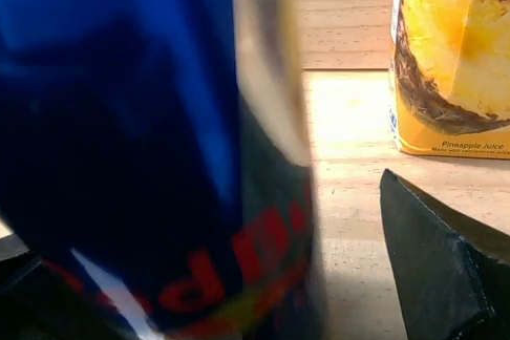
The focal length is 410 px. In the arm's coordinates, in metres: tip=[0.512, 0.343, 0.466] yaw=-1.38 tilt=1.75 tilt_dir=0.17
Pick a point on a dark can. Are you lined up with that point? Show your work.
Dark can: at (125, 133)
Where the gripper would land, going straight down: (277, 219)
Gap right in the image ≈ -0.003 m
Gap up in the image ≈ -0.066 m (measured parallel to the ground, though from here the point appears above the landing spot)
Image right, in the arm's axes = (cos(yaw), sin(yaw)) = (cos(-1.38), sin(-1.38)) = (0.190, -0.982)
Image up, in the arm's axes = (-sin(yaw), cos(yaw)) = (0.982, 0.190)
Move = gap right × image right + gap up × image up = -0.003 × (0.190, -0.982) + (-0.066) × (0.982, 0.190) = (-0.065, -0.010) m
Goal = tip + move = (0.512, 0.343) + (-0.065, -0.010) = (0.447, 0.333) m
Length of the move = √((-0.065)² + (-0.010)²) = 0.066 m
Lined up (within 0.02 m)? 0.066 ≥ 0.02, so no
